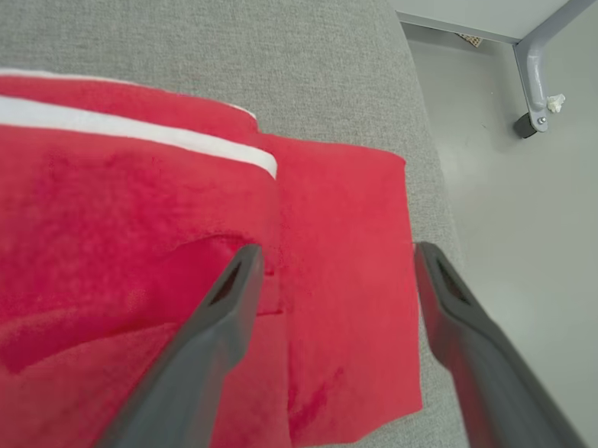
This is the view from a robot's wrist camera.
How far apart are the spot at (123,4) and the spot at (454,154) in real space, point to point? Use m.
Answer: about 0.66 metres
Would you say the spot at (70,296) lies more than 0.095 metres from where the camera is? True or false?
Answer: true
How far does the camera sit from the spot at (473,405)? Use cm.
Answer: about 7 centimetres
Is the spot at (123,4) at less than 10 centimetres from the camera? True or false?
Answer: false
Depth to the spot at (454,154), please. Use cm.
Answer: about 72 centimetres
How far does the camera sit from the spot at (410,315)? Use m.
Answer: about 0.20 metres
